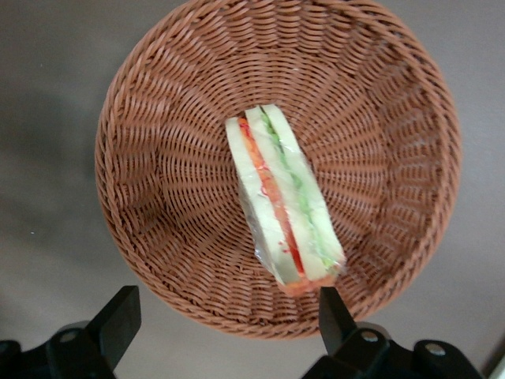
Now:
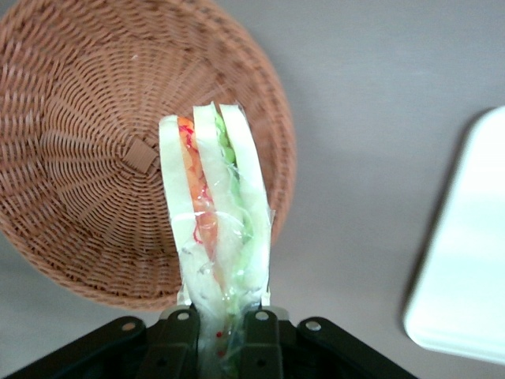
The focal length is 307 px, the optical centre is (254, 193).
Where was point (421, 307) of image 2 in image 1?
out of view
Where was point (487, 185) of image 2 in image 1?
out of view
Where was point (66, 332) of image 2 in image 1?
hidden
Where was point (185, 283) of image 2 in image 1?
moved
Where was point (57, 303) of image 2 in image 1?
hidden
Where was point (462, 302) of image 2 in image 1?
out of view
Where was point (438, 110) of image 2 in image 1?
out of view
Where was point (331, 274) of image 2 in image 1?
[422, 328]
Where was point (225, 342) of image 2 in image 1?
moved
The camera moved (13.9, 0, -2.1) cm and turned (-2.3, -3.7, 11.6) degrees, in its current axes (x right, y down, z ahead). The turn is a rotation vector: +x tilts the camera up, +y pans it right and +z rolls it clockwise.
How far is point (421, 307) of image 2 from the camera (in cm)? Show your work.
Same point in image 1: out of view, so can't triangulate
Depth: about 33.8 cm
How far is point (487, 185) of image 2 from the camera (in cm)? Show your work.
Same point in image 1: out of view, so can't triangulate
Depth: about 30.1 cm
